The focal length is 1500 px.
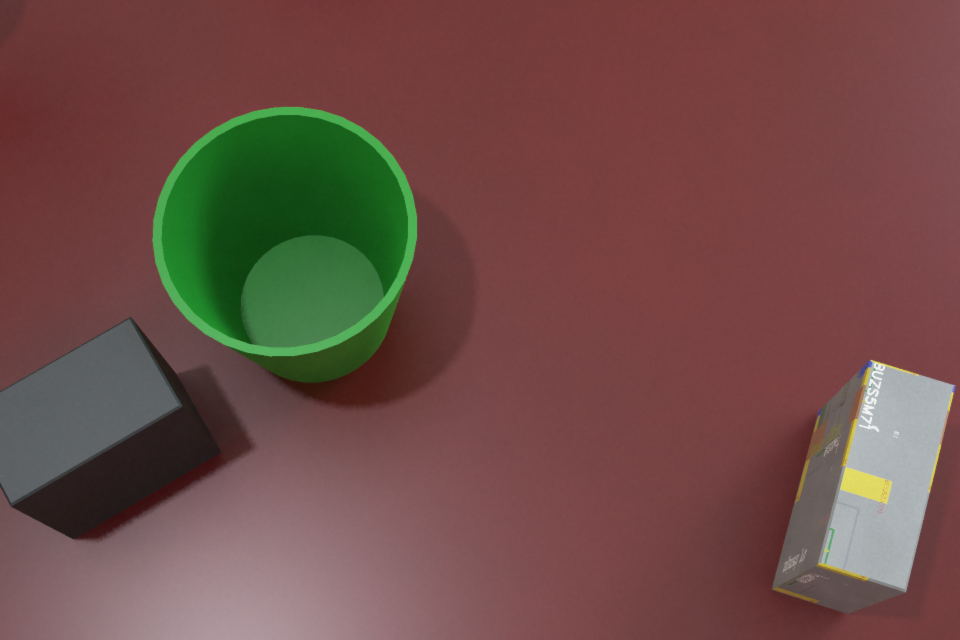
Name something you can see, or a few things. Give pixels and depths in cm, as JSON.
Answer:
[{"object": "cup", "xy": [288, 240], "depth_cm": 59.8}]

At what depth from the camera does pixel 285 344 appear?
0.586 metres

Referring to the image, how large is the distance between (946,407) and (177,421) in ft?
0.851

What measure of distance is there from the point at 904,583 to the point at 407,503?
0.616 ft

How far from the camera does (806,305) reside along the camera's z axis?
23.42 inches

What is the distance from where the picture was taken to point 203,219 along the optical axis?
1.773 ft

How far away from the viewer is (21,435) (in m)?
0.497

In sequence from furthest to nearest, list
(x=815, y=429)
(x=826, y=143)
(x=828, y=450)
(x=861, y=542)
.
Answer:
(x=826, y=143) > (x=815, y=429) > (x=828, y=450) > (x=861, y=542)

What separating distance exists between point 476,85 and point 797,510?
216 millimetres

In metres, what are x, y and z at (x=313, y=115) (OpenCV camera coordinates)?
(-0.058, -0.071, 0.518)

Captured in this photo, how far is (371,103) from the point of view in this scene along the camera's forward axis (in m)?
0.618

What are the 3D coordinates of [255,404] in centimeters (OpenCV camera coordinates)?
(-8.7, 3.3, 58.3)

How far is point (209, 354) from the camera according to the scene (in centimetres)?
58.9

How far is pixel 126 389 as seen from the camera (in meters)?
0.501

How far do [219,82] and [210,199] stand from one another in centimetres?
10.0

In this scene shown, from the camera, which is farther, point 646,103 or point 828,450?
point 646,103

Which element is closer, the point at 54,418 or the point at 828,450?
the point at 54,418

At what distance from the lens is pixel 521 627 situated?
560 millimetres
